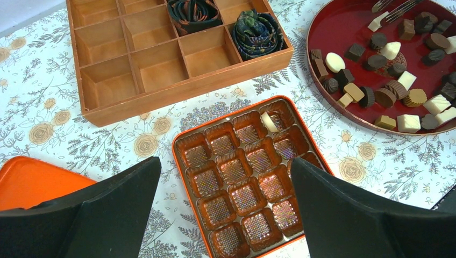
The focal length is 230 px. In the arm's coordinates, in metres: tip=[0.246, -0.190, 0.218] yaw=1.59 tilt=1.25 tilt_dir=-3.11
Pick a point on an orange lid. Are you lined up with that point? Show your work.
Orange lid: pixel (35, 182)
Spot straight below the gripper: (229, 192)
Error right in the image ≈ -0.300 m
Error up in the image ≈ 0.018 m
Image right, in the arm's axes = (cos(yaw), sin(yaw)) = (cos(1.59), sin(1.59)) = (-0.019, 1.000)
Image up, in the arm's axes = (-sin(yaw), cos(yaw)) = (-1.000, -0.019)
Move = error right × image right + error up × image up = -0.300 × (-0.019, 1.000) + 0.018 × (-1.000, -0.019) = (-0.012, -0.300) m
Target = tip + move = (0.246, -0.190) + (-0.012, -0.300) = (0.234, -0.490) m
Length of the move = √((-0.012)² + (-0.300)²) = 0.300 m
Lined up (within 0.02 m)? 0.300 ≥ 0.02, so no
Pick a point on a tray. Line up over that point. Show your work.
Tray: pixel (233, 157)
Spot straight below the gripper: (229, 192)
Error right in the image ≈ 0.005 m
Error up in the image ≈ 0.054 m
Image right, in the arm's axes = (cos(yaw), sin(yaw)) = (cos(1.59), sin(1.59)) = (-0.019, 1.000)
Image up, in the arm's axes = (-sin(yaw), cos(yaw)) = (-1.000, -0.019)
Move = error right × image right + error up × image up = 0.005 × (-0.019, 1.000) + 0.054 × (-1.000, -0.019) = (-0.054, 0.004) m
Target = tip + move = (0.246, -0.190) + (-0.054, 0.004) = (0.192, -0.186) m
Length of the move = √((-0.054)² + 0.004²) = 0.054 m
Lined up to begin with (within 0.02 m)? 0.054 ≥ 0.02, so no
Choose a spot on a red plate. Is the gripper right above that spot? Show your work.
Red plate: pixel (339, 29)
Spot straight below the gripper: (229, 192)
Error right in the image ≈ 0.210 m
Error up in the image ≈ 0.309 m
Image right, in the arm's axes = (cos(yaw), sin(yaw)) = (cos(1.59), sin(1.59)) = (-0.019, 1.000)
Image up, in the arm's axes = (-sin(yaw), cos(yaw)) = (-1.000, -0.019)
Move = error right × image right + error up × image up = 0.210 × (-0.019, 1.000) + 0.309 × (-1.000, -0.019) = (-0.313, 0.204) m
Target = tip + move = (0.246, -0.190) + (-0.313, 0.204) = (-0.067, 0.014) m
Length of the move = √((-0.313)² + 0.204²) = 0.374 m
Lined up (within 0.02 m)? 0.374 ≥ 0.02, so no
